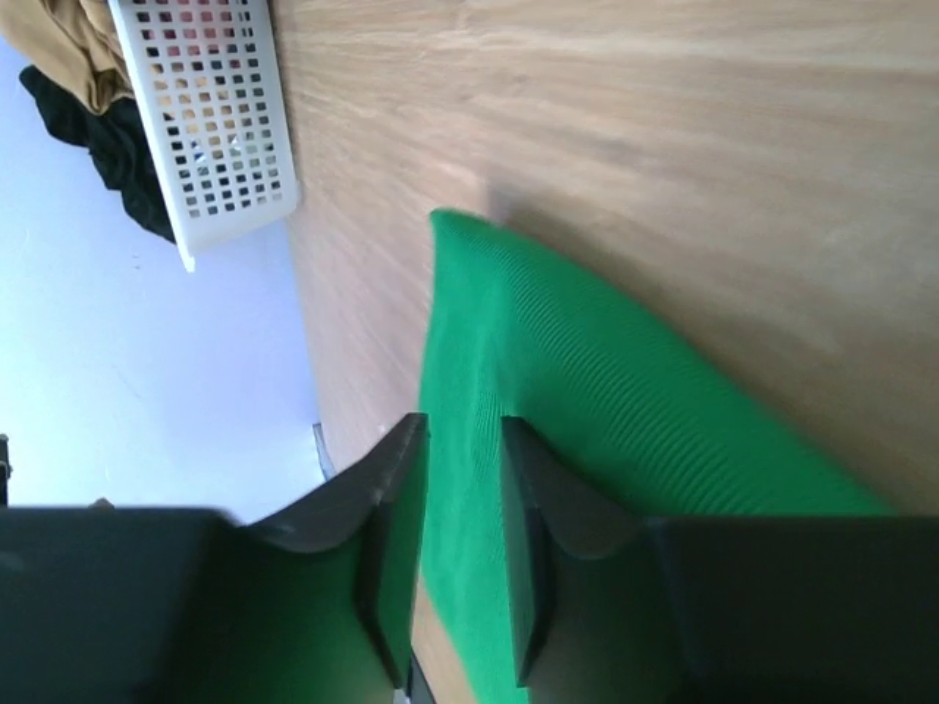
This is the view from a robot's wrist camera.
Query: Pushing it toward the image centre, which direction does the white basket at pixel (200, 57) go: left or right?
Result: right
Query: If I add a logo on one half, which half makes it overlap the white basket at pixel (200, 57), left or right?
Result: left
